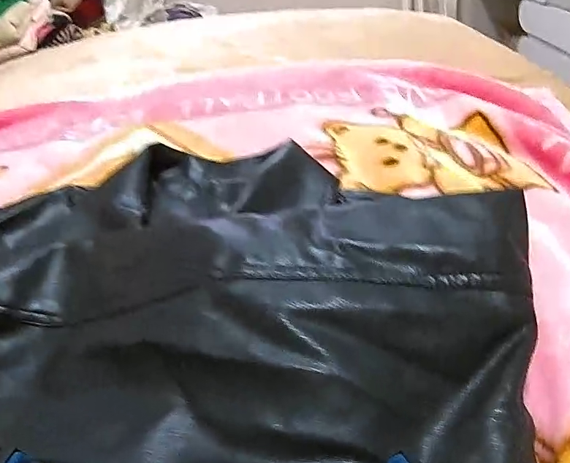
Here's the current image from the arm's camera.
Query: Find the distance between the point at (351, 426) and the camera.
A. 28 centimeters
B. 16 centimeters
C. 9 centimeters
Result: B
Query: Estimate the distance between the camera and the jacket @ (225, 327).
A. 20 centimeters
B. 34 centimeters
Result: A
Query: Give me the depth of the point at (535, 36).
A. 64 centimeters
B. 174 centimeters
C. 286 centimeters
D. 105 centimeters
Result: B
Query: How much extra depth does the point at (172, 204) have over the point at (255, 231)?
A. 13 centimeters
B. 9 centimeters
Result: B
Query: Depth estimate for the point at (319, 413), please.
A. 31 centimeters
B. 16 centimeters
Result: B
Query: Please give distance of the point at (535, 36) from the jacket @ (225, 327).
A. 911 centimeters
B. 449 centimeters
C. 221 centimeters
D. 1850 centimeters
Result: C
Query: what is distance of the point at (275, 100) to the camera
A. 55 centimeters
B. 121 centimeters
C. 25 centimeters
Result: A
